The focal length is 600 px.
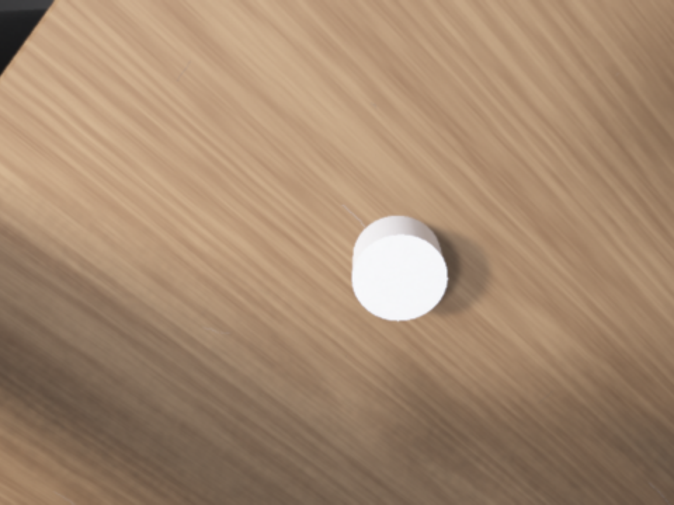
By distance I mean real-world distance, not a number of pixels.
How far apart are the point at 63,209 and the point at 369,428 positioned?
171 millimetres

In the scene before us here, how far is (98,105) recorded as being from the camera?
240 millimetres

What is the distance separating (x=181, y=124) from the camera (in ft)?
0.792

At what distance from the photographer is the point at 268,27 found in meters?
0.225

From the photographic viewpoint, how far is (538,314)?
0.879 ft

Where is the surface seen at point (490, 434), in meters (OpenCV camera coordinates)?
(0.076, 0.090, 0.295)

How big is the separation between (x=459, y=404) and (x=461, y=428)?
0.047 ft

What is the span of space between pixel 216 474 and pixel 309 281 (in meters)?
0.121

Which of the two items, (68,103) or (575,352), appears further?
(575,352)

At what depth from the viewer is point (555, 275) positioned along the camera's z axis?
26.0 centimetres

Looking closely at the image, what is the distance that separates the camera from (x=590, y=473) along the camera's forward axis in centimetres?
30.3

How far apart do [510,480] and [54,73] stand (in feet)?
0.917

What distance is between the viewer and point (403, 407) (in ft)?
0.954

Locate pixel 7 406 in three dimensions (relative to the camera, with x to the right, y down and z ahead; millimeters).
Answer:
(-158, 74, 299)

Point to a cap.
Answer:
[398, 268]

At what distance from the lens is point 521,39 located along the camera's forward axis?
8.76 inches

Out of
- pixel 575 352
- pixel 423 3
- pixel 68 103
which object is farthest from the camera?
pixel 575 352
